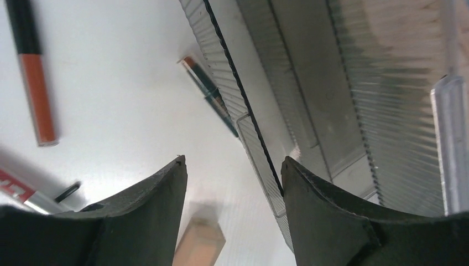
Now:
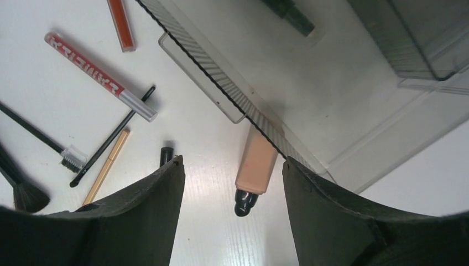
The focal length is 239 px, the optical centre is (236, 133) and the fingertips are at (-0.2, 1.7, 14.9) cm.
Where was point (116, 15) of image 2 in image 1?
[36, 98]
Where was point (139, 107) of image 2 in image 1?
[50, 209]
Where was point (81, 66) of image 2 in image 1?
out of view
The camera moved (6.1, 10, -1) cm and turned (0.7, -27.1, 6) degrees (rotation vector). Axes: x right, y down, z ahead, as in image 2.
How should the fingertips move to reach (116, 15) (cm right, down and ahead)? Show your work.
Match in image 1: (36, 98)
Lens distortion: small
Corrected for the turn = (36, 98) rotated by (-0.7, 27.1, -6) degrees = (180, 120)
Shift in y = 120 - 15 = 105 px
Pixels from centre = 120 - 133 = -13 px
Depth = (focal length × move down - pixels from centre × move ahead) / shift = (239 × 10 - (-13) × (-1)) / 105 = (2390 - 13) / 105 = 2377 / 105 = 22.6 cm
Right of the camera = (x - centre x) × depth / focal length = (116 - 236) × 22.6 / 239 = -11.3 cm
Down from the camera = (y - centre y) × depth / focal length = (15 - 133) × 22.6 / 239 = -11.2 cm
Offset = (right, down, depth) - fingertips = (-11.3, -11.2, 22.6) - (-0.2, 1.7, 14.9) = (-11.1, -12.9, 7.7) cm
If I closed now, would that point be between the fingertips? no
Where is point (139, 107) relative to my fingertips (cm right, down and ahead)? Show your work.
Match in image 1: (50, 209)
Lens distortion: small
Corrected for the turn = (50, 209) rotated by (-0.7, 27.1, -6) degrees = (197, 208)
Shift in y = 208 - 107 = 101 px
Pixels from centre = 208 - 133 = 75 px
Depth = (focal length × move down - pixels from centre × move ahead) / shift = (239 × 10 - 75 × (-1)) / 101 = (2390 - (-75)) / 101 = 2465 / 101 = 24.4 cm
Right of the camera = (x - centre x) × depth / focal length = (139 - 236) × 24.4 / 239 = -9.9 cm
Down from the camera = (y - centre y) × depth / focal length = (107 - 133) × 24.4 / 239 = -2.7 cm
Offset = (right, down, depth) - fingertips = (-9.9, -2.7, 24.4) - (-0.2, 1.7, 14.9) = (-9.7, -4.4, 9.5) cm
If I closed now, would that point be between the fingertips? no
